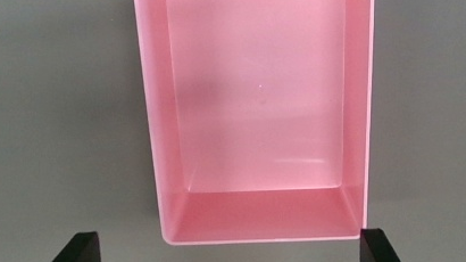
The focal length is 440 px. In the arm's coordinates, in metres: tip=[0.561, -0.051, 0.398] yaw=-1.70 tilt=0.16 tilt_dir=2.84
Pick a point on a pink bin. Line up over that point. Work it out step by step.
Pink bin: at (258, 49)
Spot straight below the gripper: (256, 37)
Gap right in the picture: about 0.002 m
Gap up in the picture: about -0.015 m
Picture right, in the arm's axes = (cos(yaw), sin(yaw)) = (cos(-1.70), sin(-1.70)) = (-0.129, -0.992)
Picture up, in the arm's axes = (-sin(yaw), cos(yaw)) = (0.992, -0.129)
Move = gap right * picture right + gap up * picture up = 0.002 * (-0.129, -0.992) + (-0.015) * (0.992, -0.129) = (-0.015, 0.000) m
Target = tip + move = (0.561, -0.051) + (-0.015, 0.000) = (0.546, -0.051) m
Length of the move = sqrt((-0.015)^2 + 0.000^2) = 0.015 m
Lined up to begin with (within 0.02 m)? 0.015 < 0.02, so yes
